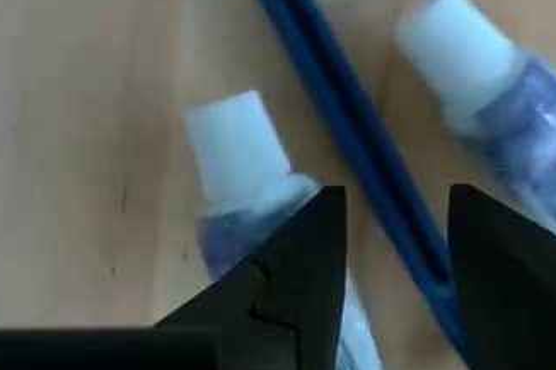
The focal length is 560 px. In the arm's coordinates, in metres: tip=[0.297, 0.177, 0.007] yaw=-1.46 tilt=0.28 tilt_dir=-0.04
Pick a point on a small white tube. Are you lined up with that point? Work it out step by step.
Small white tube: at (260, 196)
Where the gripper would land: (403, 208)
Offset right in the image ≈ -0.030 m
Offset up in the image ≈ 0.004 m
Image right, in the arm's axes = (cos(yaw), sin(yaw)) = (cos(-1.46), sin(-1.46)) = (0.111, -0.994)
Image up, in the arm's axes = (-sin(yaw), cos(yaw)) = (0.994, 0.111)
Move = offset right × image right + offset up × image up = -0.030 × (0.111, -0.994) + 0.004 × (0.994, 0.111) = (0.001, 0.030) m
New position = tip + move = (0.297, 0.177) + (0.001, 0.030) = (0.298, 0.207) m
Length of the move = √(0.001² + 0.030²) = 0.030 m
Lined up (within 0.02 m)? 0.030 ≥ 0.02, so no
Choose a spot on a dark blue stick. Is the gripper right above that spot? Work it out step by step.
Dark blue stick: at (343, 116)
Where the gripper would land: (403, 208)
Offset right in the image ≈ -0.013 m
Offset up in the image ≈ 0.020 m
Image right, in the arm's axes = (cos(yaw), sin(yaw)) = (cos(-1.46), sin(-1.46)) = (0.111, -0.994)
Image up, in the arm's axes = (-sin(yaw), cos(yaw)) = (0.994, 0.111)
Move = offset right × image right + offset up × image up = -0.013 × (0.111, -0.994) + 0.020 × (0.994, 0.111) = (0.018, 0.015) m
New position = tip + move = (0.297, 0.177) + (0.018, 0.015) = (0.315, 0.192) m
Length of the move = √(0.018² + 0.015²) = 0.023 m
Lined up (within 0.02 m)? 0.023 ≥ 0.02, so no
